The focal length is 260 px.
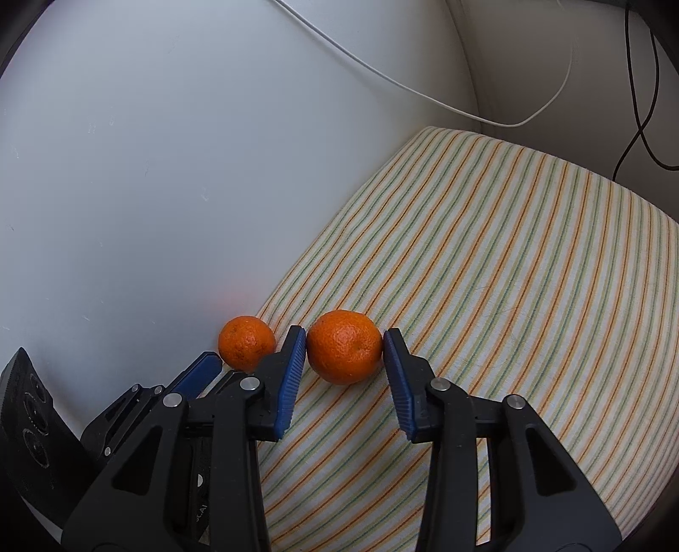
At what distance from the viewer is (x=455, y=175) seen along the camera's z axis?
15.3 centimetres

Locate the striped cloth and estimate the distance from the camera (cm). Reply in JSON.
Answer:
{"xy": [509, 276], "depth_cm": 10.8}

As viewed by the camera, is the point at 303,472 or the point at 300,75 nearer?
the point at 303,472

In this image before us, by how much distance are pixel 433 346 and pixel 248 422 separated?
8.5 cm

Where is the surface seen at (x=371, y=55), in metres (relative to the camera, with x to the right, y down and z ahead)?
(0.022, -0.157, 0.145)

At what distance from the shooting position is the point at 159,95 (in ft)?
0.276

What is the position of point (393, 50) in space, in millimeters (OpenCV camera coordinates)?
(41, -175, 153)

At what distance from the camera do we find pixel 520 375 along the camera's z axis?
0.279ft

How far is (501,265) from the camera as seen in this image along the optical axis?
11.3cm

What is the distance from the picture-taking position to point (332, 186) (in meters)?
0.181

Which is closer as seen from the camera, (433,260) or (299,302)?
(433,260)

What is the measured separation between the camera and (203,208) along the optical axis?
0.130 metres

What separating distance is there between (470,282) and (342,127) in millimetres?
130

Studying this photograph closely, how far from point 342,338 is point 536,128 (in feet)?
0.995

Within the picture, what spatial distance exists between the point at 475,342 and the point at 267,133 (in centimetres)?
15.5

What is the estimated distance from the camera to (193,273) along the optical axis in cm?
14.1

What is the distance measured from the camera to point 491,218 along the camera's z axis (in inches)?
4.98
